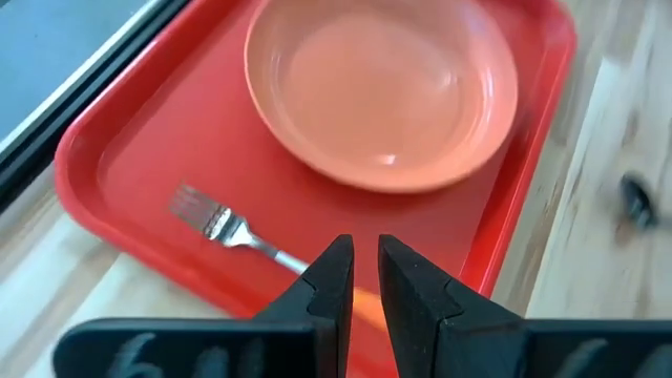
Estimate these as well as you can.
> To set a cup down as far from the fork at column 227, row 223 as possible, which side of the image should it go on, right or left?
Right
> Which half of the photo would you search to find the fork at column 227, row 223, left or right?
Left
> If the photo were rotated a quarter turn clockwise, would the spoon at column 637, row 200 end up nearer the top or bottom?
Bottom
